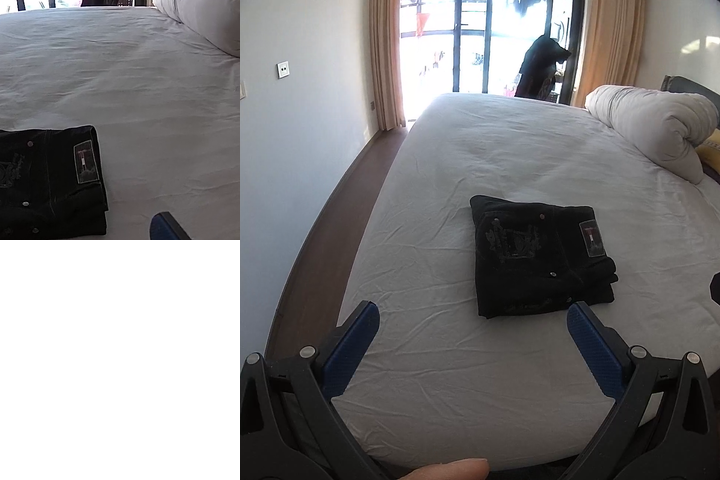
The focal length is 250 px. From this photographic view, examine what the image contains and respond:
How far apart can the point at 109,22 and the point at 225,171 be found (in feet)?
3.266

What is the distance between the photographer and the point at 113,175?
18.05 inches

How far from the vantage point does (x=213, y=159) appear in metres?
0.527

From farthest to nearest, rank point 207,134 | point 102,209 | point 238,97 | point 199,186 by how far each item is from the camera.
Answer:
point 238,97, point 207,134, point 199,186, point 102,209

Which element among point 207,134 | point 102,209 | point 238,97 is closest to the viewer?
point 102,209

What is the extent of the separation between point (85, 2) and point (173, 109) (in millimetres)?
1706

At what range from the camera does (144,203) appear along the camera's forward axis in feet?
1.371

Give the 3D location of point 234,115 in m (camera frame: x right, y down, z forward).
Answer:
(0.338, -0.018, 0.675)

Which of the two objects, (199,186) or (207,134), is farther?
(207,134)

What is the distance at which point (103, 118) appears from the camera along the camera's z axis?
1.936 feet

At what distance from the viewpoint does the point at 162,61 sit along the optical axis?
0.889 metres

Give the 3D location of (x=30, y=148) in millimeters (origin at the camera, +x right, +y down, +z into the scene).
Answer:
(-159, 51, 425)

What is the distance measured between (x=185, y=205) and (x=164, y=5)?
53.98 inches

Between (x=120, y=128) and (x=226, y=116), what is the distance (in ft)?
1.053

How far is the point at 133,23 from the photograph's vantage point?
126.4 centimetres

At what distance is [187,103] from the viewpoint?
68.4 centimetres

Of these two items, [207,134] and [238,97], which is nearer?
[207,134]

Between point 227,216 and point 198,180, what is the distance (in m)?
0.096

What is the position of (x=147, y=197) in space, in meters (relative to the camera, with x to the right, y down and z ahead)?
(0.053, 0.134, 0.429)

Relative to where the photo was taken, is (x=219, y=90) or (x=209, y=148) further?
(x=219, y=90)

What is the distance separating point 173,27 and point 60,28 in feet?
2.005

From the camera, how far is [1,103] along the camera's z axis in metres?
0.597

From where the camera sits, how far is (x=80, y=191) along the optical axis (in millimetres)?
376
